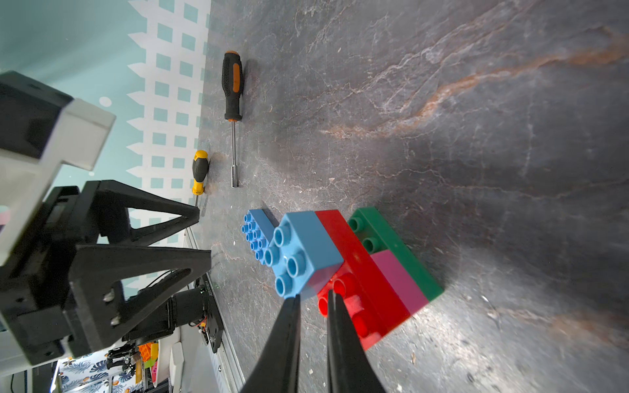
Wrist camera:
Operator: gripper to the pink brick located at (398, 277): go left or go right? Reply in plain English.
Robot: For alignment with the pink brick located at (398, 277), the direction of travel is right.
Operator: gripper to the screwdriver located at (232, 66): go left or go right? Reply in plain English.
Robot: For alignment with the screwdriver located at (232, 66), the direction of travel is left.
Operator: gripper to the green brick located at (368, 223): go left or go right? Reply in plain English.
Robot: For alignment with the green brick located at (368, 223), the direction of travel is right.
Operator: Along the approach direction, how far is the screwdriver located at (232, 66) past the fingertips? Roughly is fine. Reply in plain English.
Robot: The axial distance from the jaws to the screwdriver located at (232, 66) is 31cm.
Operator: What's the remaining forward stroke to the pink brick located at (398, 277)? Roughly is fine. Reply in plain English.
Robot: The fingertips would come level with the pink brick located at (398, 277) after a forward move of 2cm.
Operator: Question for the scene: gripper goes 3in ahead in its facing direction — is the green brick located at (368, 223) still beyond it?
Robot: no
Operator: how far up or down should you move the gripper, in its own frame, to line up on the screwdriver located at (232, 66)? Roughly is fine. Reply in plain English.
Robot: The gripper's vertical error to the screwdriver located at (232, 66), expressed in its own frame, is 10cm up.
